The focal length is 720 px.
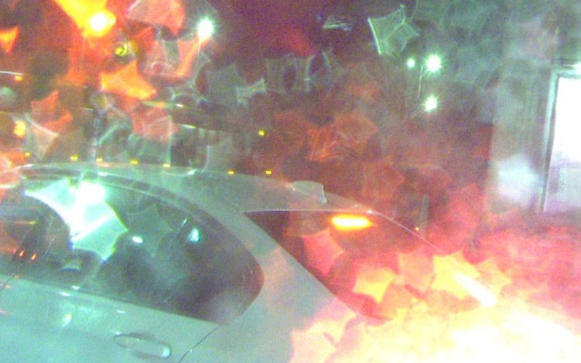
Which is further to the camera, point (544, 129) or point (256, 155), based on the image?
point (256, 155)

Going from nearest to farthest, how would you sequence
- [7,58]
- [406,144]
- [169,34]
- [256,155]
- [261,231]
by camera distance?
[261,231]
[406,144]
[256,155]
[7,58]
[169,34]

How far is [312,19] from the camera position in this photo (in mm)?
30667

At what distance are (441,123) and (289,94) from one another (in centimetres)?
1314

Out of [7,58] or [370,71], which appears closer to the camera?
[370,71]

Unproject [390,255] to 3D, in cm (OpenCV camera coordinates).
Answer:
(43, 30, 309)

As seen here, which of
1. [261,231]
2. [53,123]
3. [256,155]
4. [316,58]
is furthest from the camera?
[256,155]

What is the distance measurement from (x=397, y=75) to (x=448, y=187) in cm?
2402

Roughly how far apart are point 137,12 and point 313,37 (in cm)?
3697

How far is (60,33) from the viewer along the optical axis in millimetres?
58948

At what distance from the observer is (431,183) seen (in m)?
14.8

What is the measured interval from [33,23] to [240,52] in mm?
18378

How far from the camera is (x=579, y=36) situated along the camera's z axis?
1052 centimetres

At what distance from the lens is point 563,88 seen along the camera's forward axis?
10472mm

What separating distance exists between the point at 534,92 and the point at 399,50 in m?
27.4

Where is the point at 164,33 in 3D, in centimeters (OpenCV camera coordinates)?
(-1284, -1471, 7544)

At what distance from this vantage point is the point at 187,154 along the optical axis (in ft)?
106

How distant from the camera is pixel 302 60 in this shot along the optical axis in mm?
28099

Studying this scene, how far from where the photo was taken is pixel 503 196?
11.1m

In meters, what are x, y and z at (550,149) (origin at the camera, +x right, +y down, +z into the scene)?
(3.90, -0.47, 10.54)

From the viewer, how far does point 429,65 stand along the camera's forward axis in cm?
3845

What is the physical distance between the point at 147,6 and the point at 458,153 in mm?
50512

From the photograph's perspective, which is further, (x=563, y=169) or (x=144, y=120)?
(x=144, y=120)
